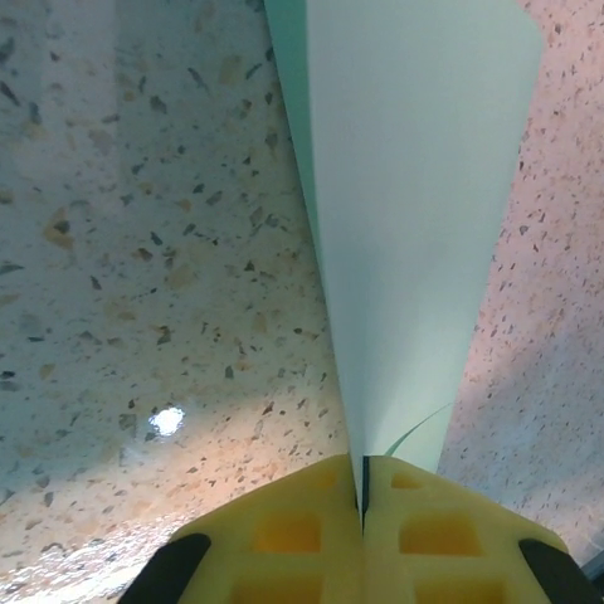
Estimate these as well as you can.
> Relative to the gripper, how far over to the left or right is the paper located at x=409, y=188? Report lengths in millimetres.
right: 10
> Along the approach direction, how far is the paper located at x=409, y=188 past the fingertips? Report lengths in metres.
0.048
